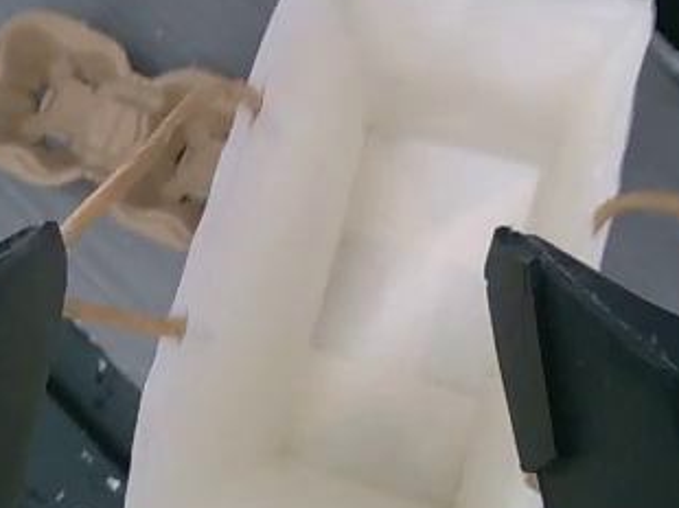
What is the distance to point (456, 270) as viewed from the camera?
52.5cm

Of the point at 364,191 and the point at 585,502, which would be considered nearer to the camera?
the point at 585,502

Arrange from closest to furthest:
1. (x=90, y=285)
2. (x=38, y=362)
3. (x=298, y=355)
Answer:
(x=38, y=362) < (x=298, y=355) < (x=90, y=285)

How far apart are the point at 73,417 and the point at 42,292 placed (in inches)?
17.10

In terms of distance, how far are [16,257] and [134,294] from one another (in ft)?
1.409

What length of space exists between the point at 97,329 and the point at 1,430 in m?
0.440

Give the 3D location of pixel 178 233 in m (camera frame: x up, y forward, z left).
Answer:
(0.013, 0.502, 0.095)

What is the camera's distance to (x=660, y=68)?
0.527m

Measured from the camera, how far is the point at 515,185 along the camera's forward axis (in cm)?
52.6

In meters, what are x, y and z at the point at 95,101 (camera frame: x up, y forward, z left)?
(0.101, 0.557, 0.163)

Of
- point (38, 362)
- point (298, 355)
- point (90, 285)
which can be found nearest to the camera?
point (38, 362)

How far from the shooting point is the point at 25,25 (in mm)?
524

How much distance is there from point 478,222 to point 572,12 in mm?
238

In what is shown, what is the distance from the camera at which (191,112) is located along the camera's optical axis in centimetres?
53.3

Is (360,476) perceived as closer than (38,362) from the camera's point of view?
No

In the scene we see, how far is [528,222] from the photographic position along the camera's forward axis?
20.49 inches

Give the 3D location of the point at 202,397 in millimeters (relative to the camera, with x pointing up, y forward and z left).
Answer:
(-50, 310, 49)

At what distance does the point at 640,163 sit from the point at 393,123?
0.494 ft

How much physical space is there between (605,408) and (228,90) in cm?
43.0

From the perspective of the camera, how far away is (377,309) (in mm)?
529

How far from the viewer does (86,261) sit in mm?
551

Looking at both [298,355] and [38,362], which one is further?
[298,355]

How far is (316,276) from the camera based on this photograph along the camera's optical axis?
0.484m
